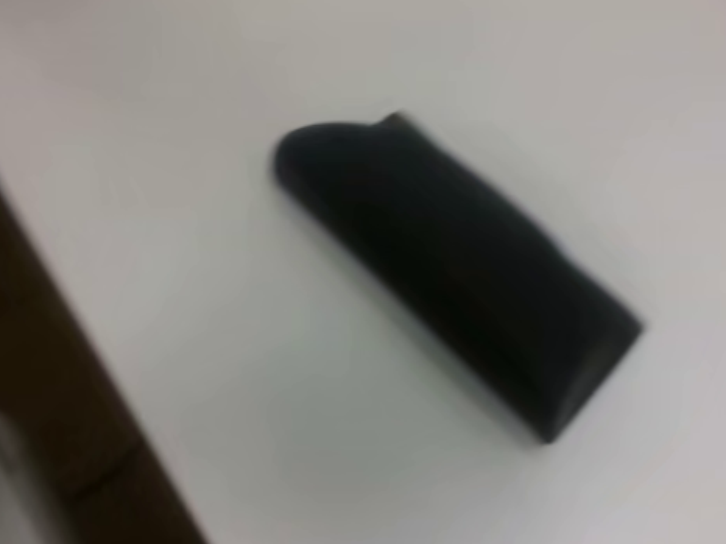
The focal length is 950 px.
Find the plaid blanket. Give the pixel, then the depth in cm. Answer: plaid blanket not found
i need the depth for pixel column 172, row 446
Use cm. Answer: 37.4 cm
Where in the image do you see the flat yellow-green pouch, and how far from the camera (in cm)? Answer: no flat yellow-green pouch in this image
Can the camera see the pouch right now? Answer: yes
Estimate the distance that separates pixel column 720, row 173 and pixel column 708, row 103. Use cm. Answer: 3.7 cm
